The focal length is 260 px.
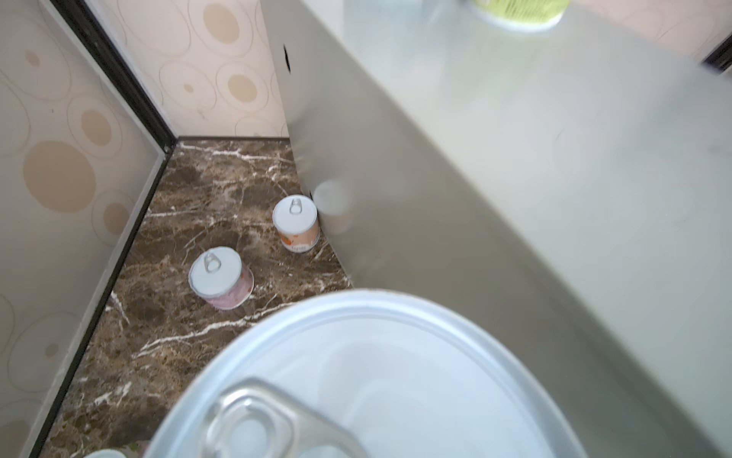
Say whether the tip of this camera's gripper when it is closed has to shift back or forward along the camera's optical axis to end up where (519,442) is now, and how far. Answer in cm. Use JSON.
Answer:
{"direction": "back", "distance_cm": 3.4}

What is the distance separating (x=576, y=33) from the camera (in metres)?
0.19

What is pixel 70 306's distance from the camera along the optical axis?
420 millimetres

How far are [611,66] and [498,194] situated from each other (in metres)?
0.15

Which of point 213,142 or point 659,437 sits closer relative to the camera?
point 659,437

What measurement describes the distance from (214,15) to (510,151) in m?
0.56

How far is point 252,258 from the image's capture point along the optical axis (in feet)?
1.52

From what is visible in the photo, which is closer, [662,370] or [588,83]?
[662,370]

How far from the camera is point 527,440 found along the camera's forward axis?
7.3cm

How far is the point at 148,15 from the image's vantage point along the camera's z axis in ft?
1.44

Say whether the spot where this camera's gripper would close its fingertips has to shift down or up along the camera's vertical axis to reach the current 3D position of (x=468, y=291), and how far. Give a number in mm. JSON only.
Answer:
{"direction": "up", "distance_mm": 18}

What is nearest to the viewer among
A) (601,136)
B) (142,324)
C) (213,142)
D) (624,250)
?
(624,250)

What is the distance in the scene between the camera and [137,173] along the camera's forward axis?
56.0 cm

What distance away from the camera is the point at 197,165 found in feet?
1.85

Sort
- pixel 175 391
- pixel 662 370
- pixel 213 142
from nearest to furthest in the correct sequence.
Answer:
pixel 662 370 → pixel 175 391 → pixel 213 142

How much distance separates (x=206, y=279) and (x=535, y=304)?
1.343ft

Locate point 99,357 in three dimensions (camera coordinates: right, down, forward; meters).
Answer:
(-0.387, 0.175, 0.375)

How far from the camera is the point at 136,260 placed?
450 mm

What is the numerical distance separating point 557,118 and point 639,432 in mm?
129

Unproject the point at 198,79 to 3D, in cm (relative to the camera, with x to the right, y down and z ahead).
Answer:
(-34.0, -29.1, 53.2)

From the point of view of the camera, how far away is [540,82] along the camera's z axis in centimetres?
15.2

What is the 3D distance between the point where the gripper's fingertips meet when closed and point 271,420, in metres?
0.03

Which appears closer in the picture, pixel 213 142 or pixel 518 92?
pixel 518 92

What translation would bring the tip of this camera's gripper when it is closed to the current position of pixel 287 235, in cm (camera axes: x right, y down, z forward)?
(-12.6, -4.2, 33.9)

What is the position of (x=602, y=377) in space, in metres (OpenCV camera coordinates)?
(0.086, 0.049, 0.091)

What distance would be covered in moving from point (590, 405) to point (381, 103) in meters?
0.16

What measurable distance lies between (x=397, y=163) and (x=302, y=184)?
0.38 meters
